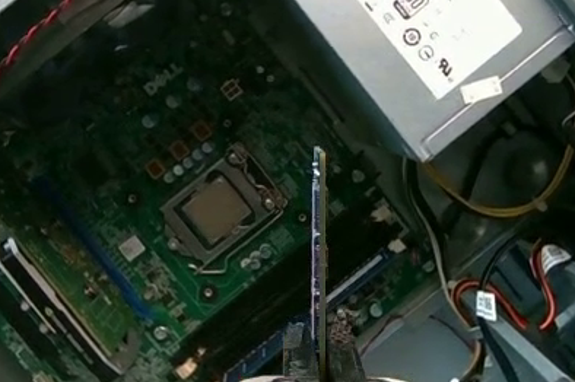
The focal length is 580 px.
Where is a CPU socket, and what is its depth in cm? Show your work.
Position in the image: (234, 200)
Opposite edges: (177, 243), (265, 173)
Size in pixels = √((265 - 177)² + (243 - 173)²) = 112 px
True size ≈ 6.9 cm
Depth = focal length · true size / size in pixels = 580 · 6.9 / 112 = 35.7 cm
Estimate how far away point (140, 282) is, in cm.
35.8
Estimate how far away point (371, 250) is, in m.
0.35
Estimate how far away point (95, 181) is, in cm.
35.6
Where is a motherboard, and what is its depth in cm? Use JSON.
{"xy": [124, 229], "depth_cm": 35.7}
